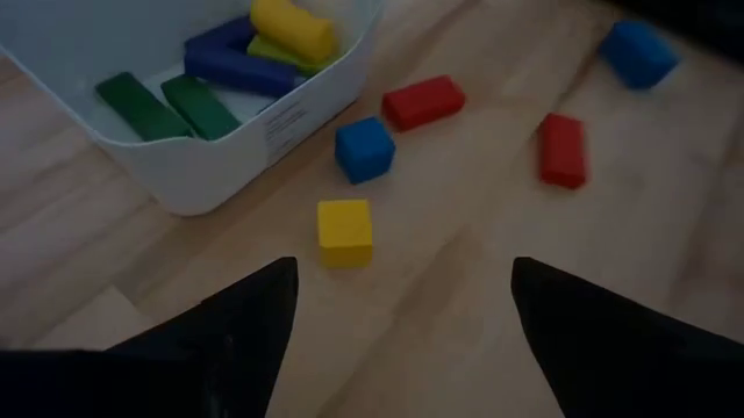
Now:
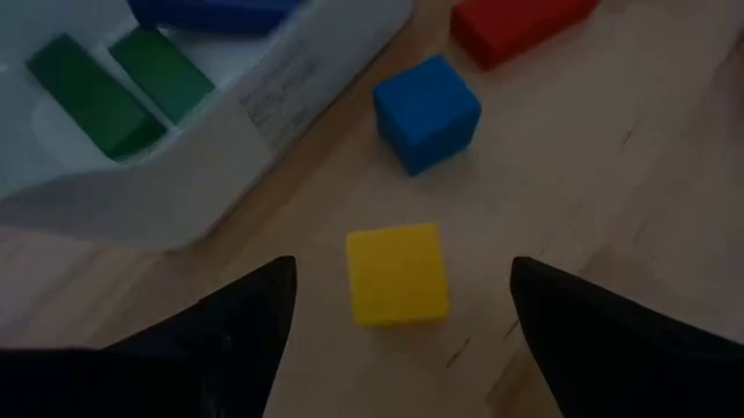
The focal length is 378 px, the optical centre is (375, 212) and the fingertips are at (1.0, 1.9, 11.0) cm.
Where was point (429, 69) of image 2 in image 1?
[369, 123]
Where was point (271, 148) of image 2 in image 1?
[268, 158]
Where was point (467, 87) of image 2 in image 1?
[389, 137]
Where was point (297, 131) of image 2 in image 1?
[283, 151]
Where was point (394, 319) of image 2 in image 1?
[344, 245]
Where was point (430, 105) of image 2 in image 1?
[368, 142]
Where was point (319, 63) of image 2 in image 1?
[307, 112]
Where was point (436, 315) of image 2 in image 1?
[367, 244]
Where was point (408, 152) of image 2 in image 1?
[353, 167]
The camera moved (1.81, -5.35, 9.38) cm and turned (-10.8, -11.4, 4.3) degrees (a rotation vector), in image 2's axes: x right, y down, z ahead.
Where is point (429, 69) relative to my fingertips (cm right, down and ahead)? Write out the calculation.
In image 1: (369, 123)
Lens distortion: small
Without the rotation = (369, 123) rotated by (10.8, 11.4, -4.3) degrees = (437, 39)
Disparity in y = 39 - 69 = -30 px
Pixels from centre = 39 - 212 = -173 px
Depth = (focal length * move down - pixels from centre * move ahead) / disparity = (378 * (-5.35) - (-173) * 9.38) / (-30) = (-2022.3 - (-1622.74)) / (-30) = -399.56 / (-30) = 13.3 cm
Right of the camera = (x - centre x) * depth / focal length = (429 - 375) * 13.3 / 378 = 1.9 cm
Down from the camera = (y - centre y) * depth / focal length = (69 - 212) * 13.3 / 378 = -5.0 cm
From the fingertips = (right, down, depth) - fingertips = (1.9, -5.0, 13.3) - (1.0, 1.9, 11.0) = (0.9, -6.9, 2.3) cm
Between the fingers? no
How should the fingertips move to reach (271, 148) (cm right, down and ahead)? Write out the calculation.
In image 1: (268, 158)
Lens distortion: small
Without the rotation = (268, 158) rotated by (10.8, 11.4, -4.3) degrees = (337, 91)
Disparity in x = 337 - 271 = 66 px
Pixels from centre = 337 - 375 = -38 px
Depth = (focal length * move right - pixels from centre * move ahead) / disparity = (378 * 1.81 - (-38) * 9.38) / 66 = (684.18 - (-356.44)) / 66 = 1040.62 / 66 = 15.8 cm
Right of the camera = (x - centre x) * depth / focal length = (271 - 375) * 15.8 / 378 = -4.3 cm
Down from the camera = (y - centre y) * depth / focal length = (148 - 212) * 15.8 / 378 = -2.7 cm
From the fingertips = (right, down, depth) - fingertips = (-4.3, -2.7, 15.8) - (1.0, 1.9, 11.0) = (-5.3, -4.6, 4.8) cm
Between the fingers? no
